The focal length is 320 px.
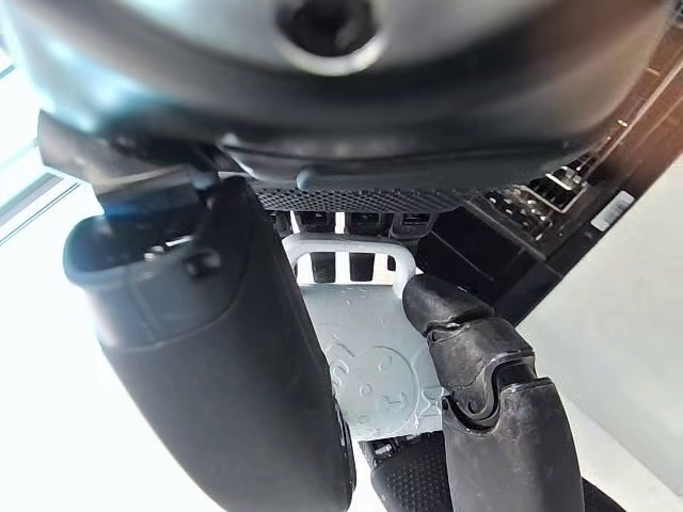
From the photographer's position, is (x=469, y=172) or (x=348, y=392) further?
(x=348, y=392)

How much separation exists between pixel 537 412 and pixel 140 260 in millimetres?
108

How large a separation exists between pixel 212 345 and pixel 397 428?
0.077 meters

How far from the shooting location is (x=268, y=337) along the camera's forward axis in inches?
2.45

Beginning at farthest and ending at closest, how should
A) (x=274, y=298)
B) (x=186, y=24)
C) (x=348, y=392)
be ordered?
(x=348, y=392)
(x=274, y=298)
(x=186, y=24)

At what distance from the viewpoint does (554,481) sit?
0.307ft

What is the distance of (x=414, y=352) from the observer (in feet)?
0.366

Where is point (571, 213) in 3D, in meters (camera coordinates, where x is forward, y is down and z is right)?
(0.366, -0.061, 0.263)

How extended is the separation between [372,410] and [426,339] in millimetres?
30

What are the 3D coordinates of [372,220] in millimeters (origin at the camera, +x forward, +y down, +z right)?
(115, -17, 12)

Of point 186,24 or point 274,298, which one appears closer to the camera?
point 186,24

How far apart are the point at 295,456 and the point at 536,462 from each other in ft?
0.240

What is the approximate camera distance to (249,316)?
59 millimetres

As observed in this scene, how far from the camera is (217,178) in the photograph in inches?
2.16

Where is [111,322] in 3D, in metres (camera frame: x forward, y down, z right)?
(0.051, 0.009, -0.036)

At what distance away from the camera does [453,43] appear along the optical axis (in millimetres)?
42

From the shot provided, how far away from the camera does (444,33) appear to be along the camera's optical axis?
0.040 metres

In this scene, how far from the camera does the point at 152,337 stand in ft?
0.171

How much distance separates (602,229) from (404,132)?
0.405 m

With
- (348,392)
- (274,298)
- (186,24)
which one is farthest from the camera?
(348,392)

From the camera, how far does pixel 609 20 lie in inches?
1.66

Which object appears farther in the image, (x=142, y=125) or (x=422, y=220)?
(x=422, y=220)

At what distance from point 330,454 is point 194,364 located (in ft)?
0.150
